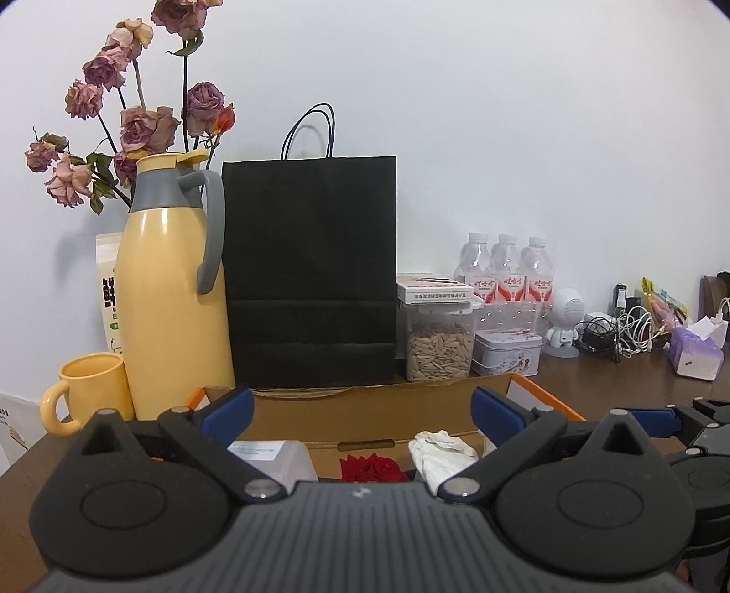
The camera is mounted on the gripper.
camera-to-tin at x=507, y=351 minus camera-to-red flower at x=372, y=468? I need it in centimetres. Around 27.3cm.
Report the depth value at the seed jar at x=438, y=347. I need it in centimetres. Around 48.4cm.
How far from the camera would you say the black paper bag at x=310, y=274 is? I need it in centimetres. Around 47.0cm.
